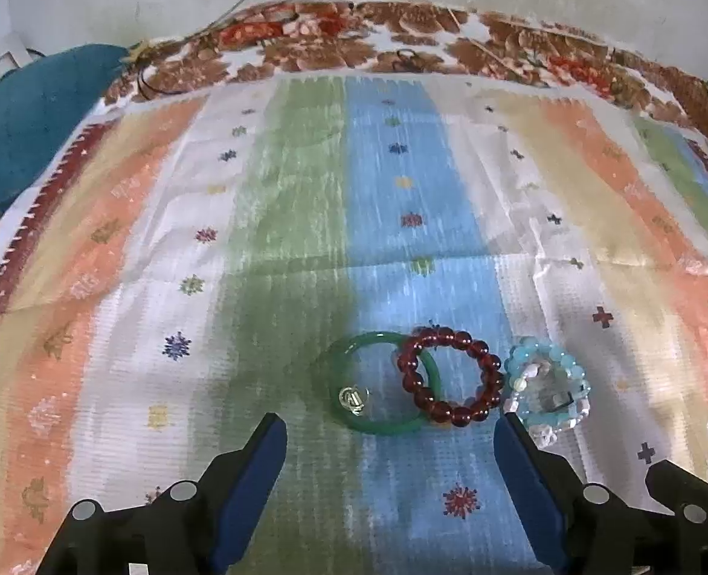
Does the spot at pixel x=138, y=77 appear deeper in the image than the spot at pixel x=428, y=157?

Yes.

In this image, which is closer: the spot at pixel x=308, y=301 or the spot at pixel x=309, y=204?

The spot at pixel x=308, y=301.

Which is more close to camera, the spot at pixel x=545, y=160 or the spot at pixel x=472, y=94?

The spot at pixel x=545, y=160.

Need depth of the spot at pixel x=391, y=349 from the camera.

Approx. 24.6 centimeters.

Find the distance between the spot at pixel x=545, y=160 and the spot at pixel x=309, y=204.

Approx. 28.1 centimeters.

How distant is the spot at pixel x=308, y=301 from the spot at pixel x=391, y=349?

Approx. 7.1 centimeters.

